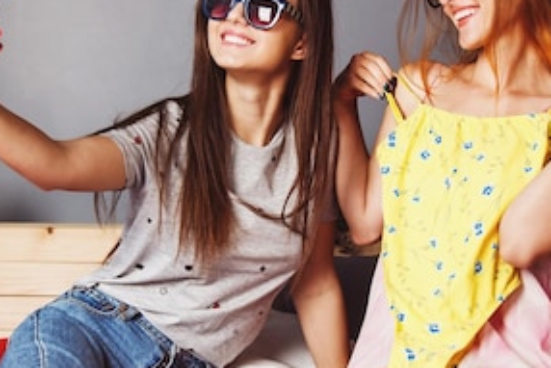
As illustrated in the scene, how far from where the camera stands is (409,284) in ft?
6.69

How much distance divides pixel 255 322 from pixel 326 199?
0.85ft

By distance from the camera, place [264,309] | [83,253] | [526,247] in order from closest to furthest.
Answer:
1. [526,247]
2. [264,309]
3. [83,253]

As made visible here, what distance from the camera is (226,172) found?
220cm

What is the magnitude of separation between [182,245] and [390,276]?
14.2 inches

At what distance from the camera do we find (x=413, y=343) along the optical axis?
199cm

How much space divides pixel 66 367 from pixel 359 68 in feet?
2.45

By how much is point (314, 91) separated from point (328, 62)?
56mm

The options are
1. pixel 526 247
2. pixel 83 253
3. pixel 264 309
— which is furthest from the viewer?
pixel 83 253

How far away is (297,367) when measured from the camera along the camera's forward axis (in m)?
2.41

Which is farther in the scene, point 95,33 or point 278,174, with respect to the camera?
point 95,33

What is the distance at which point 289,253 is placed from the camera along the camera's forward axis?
2230mm

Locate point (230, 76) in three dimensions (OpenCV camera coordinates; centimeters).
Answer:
(-8, -19, 223)

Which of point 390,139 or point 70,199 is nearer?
point 390,139

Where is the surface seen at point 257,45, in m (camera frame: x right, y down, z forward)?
(-0.03, -0.24, 2.15)

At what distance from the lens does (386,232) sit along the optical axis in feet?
6.91

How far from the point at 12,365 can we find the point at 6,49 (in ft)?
5.03

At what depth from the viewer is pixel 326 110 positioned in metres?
2.24

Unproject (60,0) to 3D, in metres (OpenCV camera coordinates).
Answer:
(-0.59, -0.50, 3.43)

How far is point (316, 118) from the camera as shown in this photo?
2.24 metres

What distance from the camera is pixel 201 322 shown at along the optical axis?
7.12 feet

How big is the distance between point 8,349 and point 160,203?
0.36m
